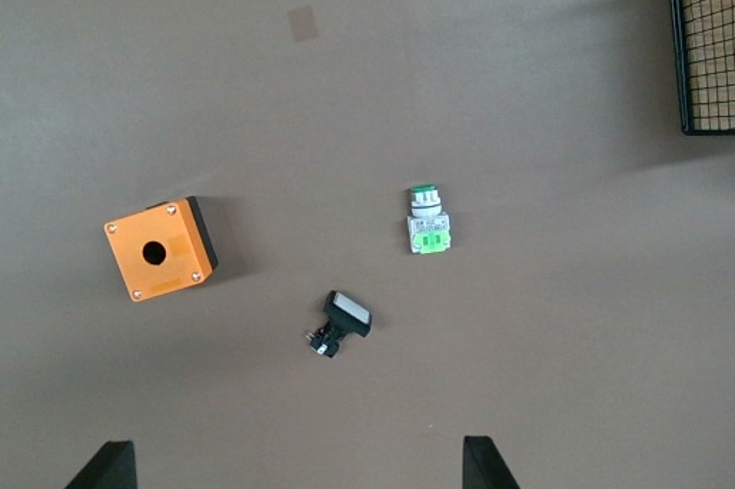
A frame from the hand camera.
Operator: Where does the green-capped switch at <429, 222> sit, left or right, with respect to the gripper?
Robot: right
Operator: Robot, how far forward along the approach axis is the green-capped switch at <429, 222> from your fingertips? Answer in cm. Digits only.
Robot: 36.9
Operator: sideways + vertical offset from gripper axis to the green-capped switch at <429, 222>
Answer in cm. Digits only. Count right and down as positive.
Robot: [9.7, -4.9]
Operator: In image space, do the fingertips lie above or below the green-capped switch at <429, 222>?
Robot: below
